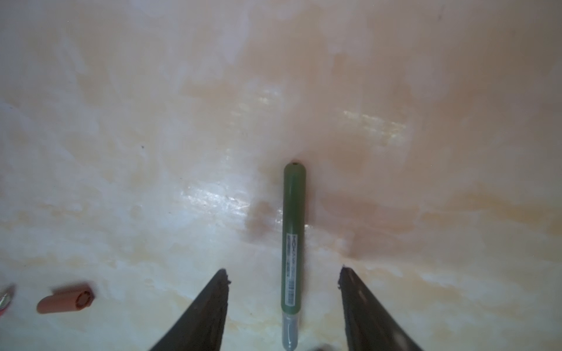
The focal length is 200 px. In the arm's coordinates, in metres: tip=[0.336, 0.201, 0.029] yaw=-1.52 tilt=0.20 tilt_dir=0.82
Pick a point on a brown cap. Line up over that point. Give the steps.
Brown cap: pixel (65, 301)
Spot straight below the gripper: (284, 262)
Offset right in the picture ≈ -0.157 m
Offset up in the picture ≈ -0.050 m
Picture right, in the arm's axes = (cos(yaw), sin(yaw)) = (cos(-1.52), sin(-1.52)) = (0.051, -0.999)
Picture up, in the arm's axes = (-sin(yaw), cos(yaw)) = (0.999, 0.051)
Move = offset right * picture right + offset up * picture up = -0.157 * (0.051, -0.999) + (-0.050) * (0.999, 0.051) = (-0.058, 0.154) m
New position = tip + move = (0.336, 0.201) + (-0.058, 0.154) = (0.278, 0.355) m
Distance to move = sqrt((-0.058)^2 + 0.154^2) = 0.165 m
Lined up already (within 0.02 m)? 0.165 >= 0.02, so no
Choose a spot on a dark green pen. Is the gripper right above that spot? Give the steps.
Dark green pen: pixel (293, 231)
Spot straight below the gripper: (284, 262)
Offset right in the picture ≈ 0.005 m
Offset up in the picture ≈ 0.019 m
Picture right, in the arm's axes = (cos(yaw), sin(yaw)) = (cos(-1.52), sin(-1.52)) = (0.051, -0.999)
Picture up, in the arm's axes = (-sin(yaw), cos(yaw)) = (0.999, 0.051)
Move = offset right * picture right + offset up * picture up = 0.005 * (0.051, -0.999) + 0.019 * (0.999, 0.051) = (0.019, -0.004) m
New position = tip + move = (0.336, 0.201) + (0.019, -0.004) = (0.355, 0.197) m
Distance to move = sqrt(0.019^2 + (-0.004)^2) = 0.019 m
Lined up (within 0.02 m)? 0.019 < 0.02, so yes
